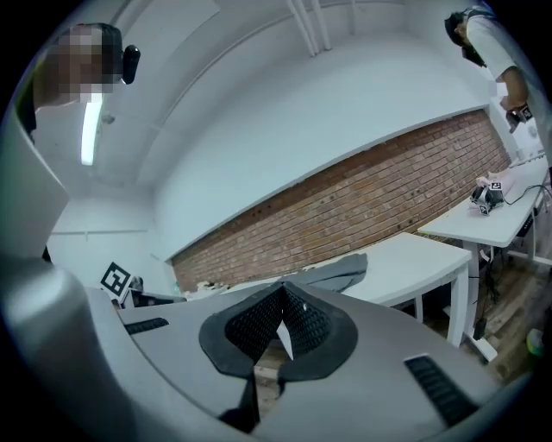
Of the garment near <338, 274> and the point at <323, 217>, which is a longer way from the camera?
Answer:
the point at <323, 217>
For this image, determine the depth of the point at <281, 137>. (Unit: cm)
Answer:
100 centimeters
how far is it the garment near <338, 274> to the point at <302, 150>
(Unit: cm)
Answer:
89 centimeters
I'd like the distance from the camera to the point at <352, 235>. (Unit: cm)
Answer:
93 centimeters
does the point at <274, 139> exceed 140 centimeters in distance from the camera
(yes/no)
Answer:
no
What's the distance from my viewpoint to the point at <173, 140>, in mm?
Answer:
1574 millimeters
